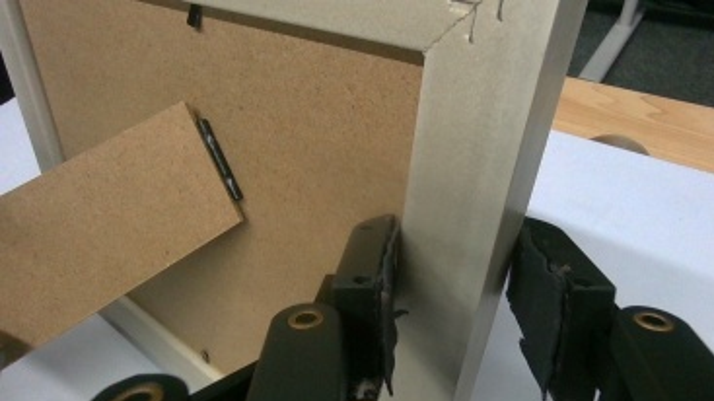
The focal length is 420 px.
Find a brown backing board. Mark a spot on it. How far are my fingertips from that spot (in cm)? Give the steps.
Where the fingertips would meet: pixel (445, 257), depth ≈ 11.2 cm
Brown backing board: pixel (129, 207), depth ≈ 16.6 cm
Ahead = object depth − fingertip depth = 16.6 − 11.2 = 5.4 cm
Right of the fingertips ≈ -12.1 cm
Down from the fingertips ≈ -1.7 cm
Total distance = √(ahead² + right² + down²) = √(5.4² + (-12.1)² + (-1.7)²) = 13.4 cm
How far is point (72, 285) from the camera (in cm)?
16.6
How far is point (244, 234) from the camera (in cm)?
17.2
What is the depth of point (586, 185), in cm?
28.1
